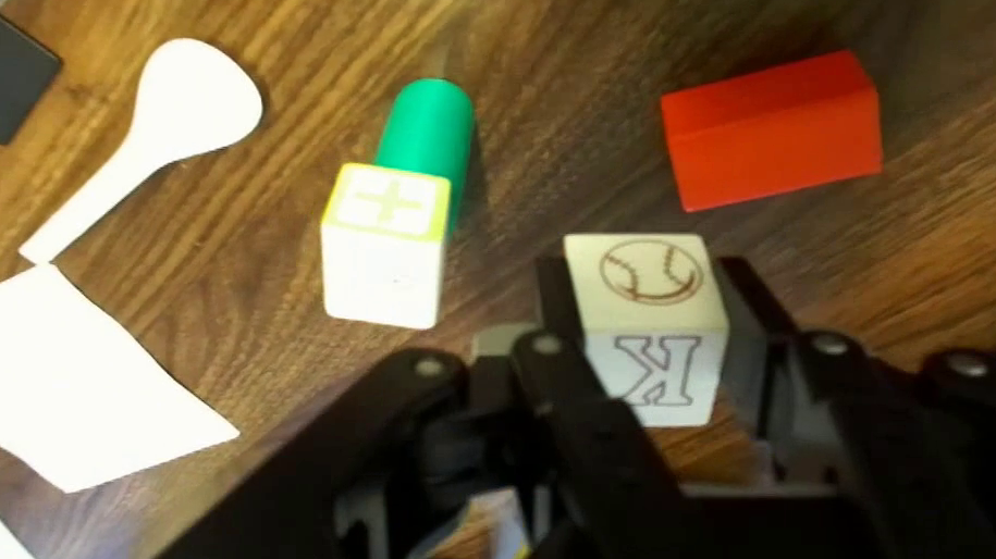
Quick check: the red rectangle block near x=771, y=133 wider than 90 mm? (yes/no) No
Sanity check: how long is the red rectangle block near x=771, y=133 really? 59 mm
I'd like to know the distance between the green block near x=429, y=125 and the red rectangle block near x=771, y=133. 101 mm
